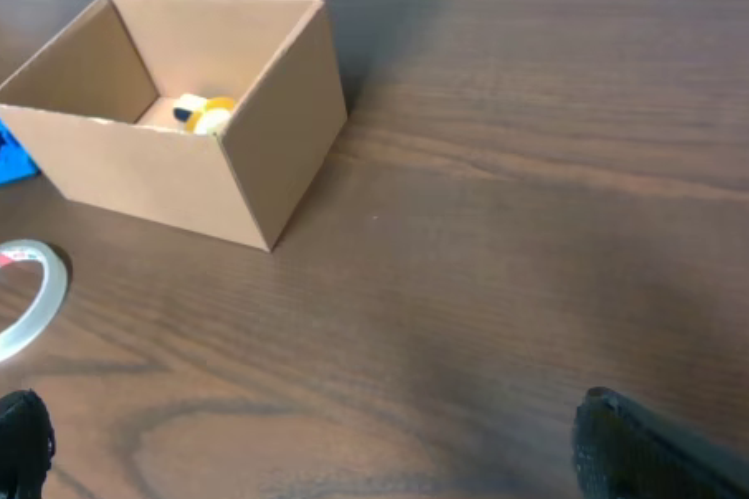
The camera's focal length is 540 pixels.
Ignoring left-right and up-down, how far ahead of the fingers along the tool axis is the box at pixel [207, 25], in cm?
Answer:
~35.6cm
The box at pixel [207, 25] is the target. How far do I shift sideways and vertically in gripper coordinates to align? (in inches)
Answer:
Left: 3.0in, up: 1.9in
